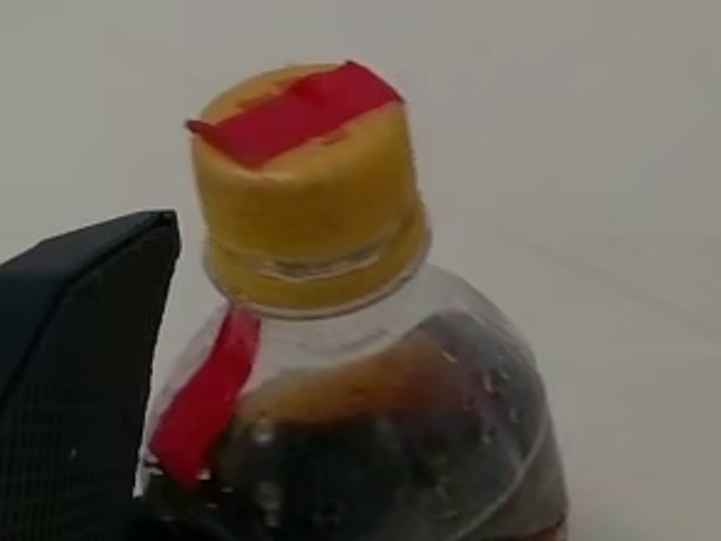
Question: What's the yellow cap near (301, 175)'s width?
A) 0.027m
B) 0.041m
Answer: A)

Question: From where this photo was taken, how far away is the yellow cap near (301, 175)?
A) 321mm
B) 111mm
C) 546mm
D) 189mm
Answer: B)

